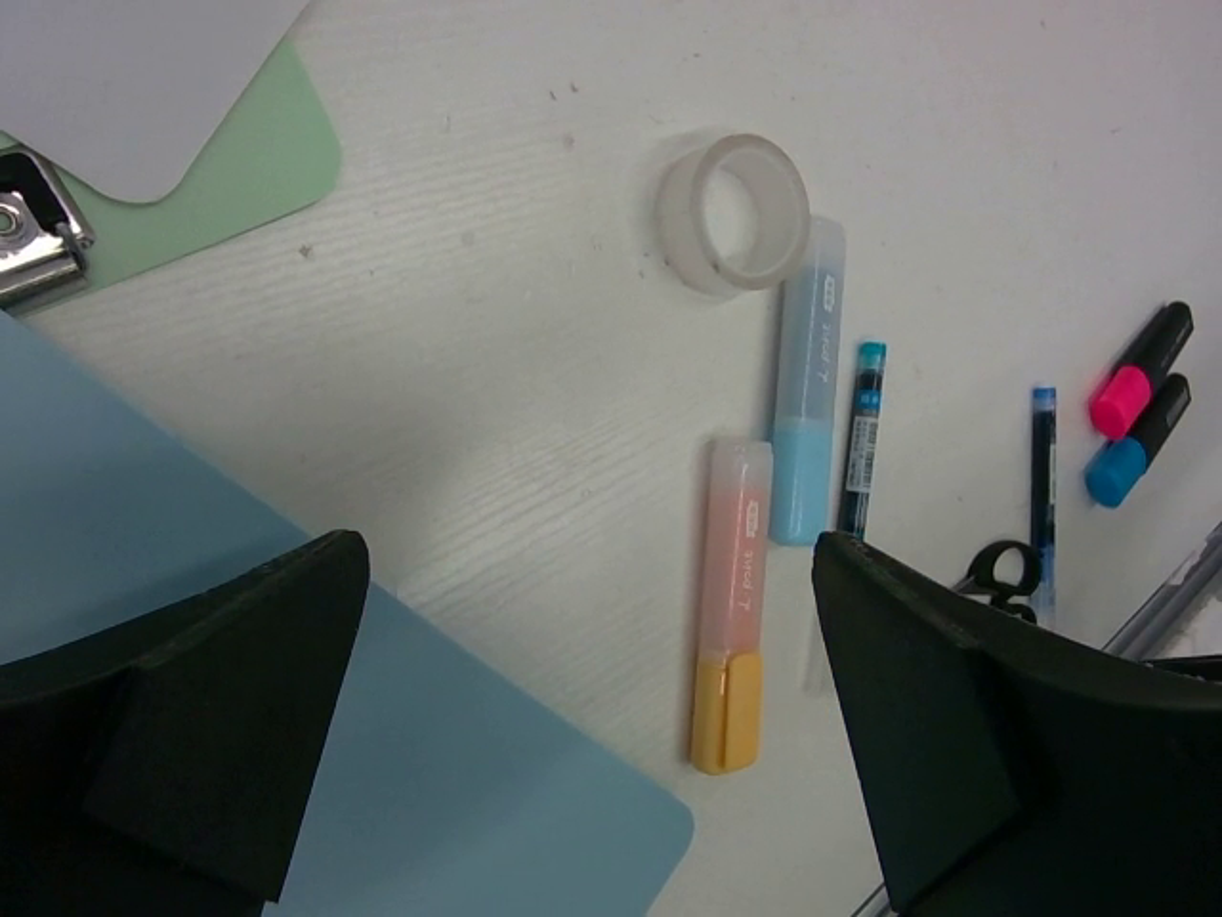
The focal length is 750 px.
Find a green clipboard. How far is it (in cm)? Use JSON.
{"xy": [270, 161], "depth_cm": 17.9}
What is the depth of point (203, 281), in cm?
17.5
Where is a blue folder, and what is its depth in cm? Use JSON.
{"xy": [461, 801], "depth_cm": 21.1}
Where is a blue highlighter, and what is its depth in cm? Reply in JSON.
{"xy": [812, 297], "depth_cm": 26.3}
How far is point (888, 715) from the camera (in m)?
0.112
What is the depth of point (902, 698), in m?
0.106
